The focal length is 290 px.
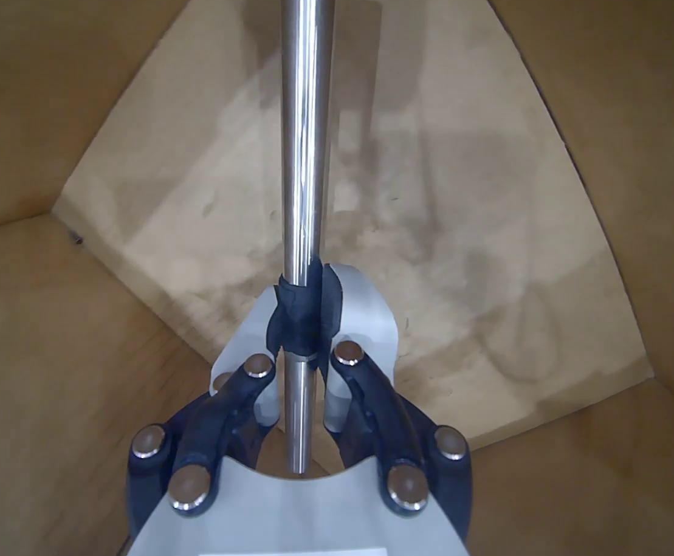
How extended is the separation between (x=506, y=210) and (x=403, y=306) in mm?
67

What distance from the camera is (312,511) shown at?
5.7 cm

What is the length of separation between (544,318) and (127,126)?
0.764ft

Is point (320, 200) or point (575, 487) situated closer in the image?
point (320, 200)

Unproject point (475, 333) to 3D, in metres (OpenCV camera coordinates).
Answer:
(0.074, 0.031, 0.164)

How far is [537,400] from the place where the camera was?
0.180 m

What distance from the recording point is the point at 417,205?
0.138 meters

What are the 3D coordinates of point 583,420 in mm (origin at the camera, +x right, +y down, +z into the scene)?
(149, 87, 181)

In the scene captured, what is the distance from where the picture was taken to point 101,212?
0.492ft

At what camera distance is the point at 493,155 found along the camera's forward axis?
0.416ft

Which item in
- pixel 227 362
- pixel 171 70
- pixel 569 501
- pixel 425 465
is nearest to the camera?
pixel 425 465

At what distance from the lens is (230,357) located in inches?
3.64

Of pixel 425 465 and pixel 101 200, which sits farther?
pixel 101 200

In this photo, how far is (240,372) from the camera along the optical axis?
0.274 feet

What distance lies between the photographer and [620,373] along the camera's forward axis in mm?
170

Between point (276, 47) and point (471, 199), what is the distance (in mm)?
107

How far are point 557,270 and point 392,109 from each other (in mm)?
109

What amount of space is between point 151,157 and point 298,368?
12.6 centimetres

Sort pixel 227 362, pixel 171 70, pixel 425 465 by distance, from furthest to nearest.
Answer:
pixel 171 70
pixel 227 362
pixel 425 465

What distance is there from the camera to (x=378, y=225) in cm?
14.3

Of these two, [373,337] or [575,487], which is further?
[575,487]

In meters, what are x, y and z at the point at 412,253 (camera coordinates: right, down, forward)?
(0.036, -0.011, 0.147)

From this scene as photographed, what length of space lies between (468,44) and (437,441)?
13.8cm
